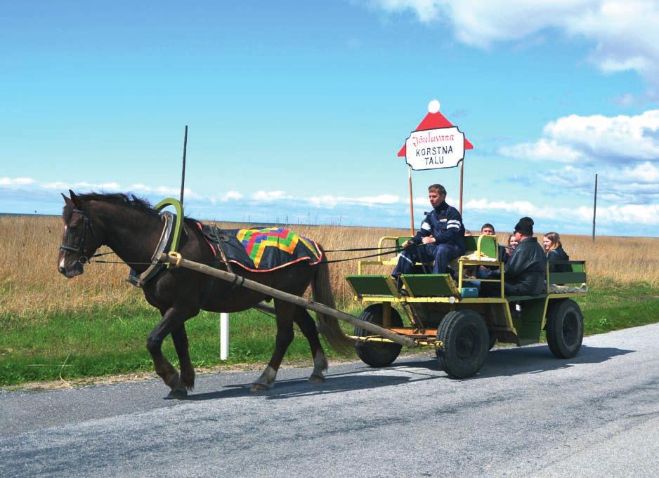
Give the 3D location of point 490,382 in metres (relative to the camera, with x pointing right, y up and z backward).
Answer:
(1.81, -1.62, -8.35)

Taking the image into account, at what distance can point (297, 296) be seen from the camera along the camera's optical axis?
26.6 feet

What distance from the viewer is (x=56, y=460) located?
5.03 metres

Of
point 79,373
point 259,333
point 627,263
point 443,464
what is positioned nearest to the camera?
point 443,464

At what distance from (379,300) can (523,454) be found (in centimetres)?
410

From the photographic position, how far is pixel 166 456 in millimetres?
5172

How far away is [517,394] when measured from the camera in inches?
299

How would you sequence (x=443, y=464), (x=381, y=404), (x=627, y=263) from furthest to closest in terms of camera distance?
(x=627, y=263)
(x=381, y=404)
(x=443, y=464)

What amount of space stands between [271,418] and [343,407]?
80 cm

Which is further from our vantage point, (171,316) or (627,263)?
(627,263)

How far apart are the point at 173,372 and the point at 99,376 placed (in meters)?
1.74

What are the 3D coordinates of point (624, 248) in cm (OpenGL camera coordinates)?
(1431, -48, -3591)

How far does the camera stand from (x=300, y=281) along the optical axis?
8.41 meters

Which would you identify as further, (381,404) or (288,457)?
(381,404)

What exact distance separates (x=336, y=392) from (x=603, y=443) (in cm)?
291

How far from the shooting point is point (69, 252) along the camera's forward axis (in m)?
6.89

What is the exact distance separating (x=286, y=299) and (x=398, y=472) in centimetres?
320

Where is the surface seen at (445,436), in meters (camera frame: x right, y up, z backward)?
(0.91, -1.55, -5.82)

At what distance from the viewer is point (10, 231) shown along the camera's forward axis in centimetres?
1792

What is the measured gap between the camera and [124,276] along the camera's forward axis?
14.9 m

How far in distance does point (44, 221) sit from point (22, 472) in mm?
17772

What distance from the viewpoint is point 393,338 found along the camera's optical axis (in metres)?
8.68

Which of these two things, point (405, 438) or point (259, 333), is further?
point (259, 333)
